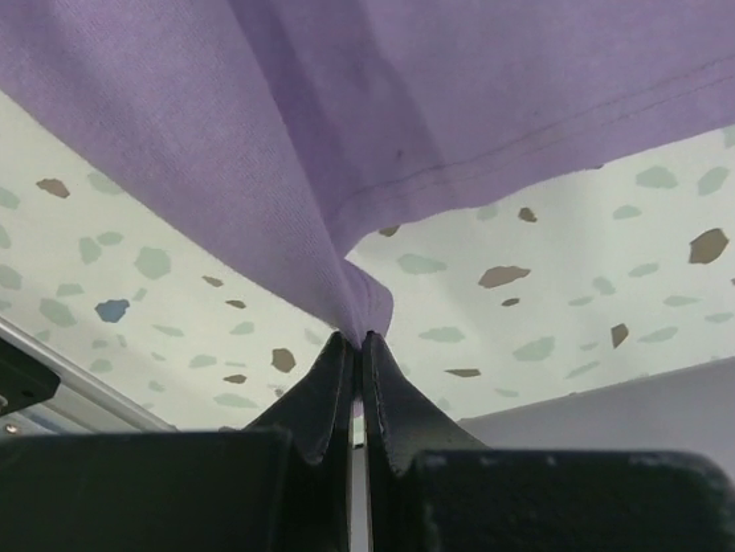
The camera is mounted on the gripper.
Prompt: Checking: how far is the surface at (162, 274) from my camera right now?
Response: ~22.3 cm

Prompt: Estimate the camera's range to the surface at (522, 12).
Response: ~14.5 cm

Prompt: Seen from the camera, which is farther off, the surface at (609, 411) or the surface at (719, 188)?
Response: the surface at (609, 411)

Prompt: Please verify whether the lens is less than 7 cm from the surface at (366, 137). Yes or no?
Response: no

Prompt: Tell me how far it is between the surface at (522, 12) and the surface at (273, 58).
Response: ~7.2 cm

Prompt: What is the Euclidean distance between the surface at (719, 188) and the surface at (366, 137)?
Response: ~12.9 cm

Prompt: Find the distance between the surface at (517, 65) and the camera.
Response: ~15.6 cm

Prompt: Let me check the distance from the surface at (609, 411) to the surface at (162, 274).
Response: ~25.3 cm

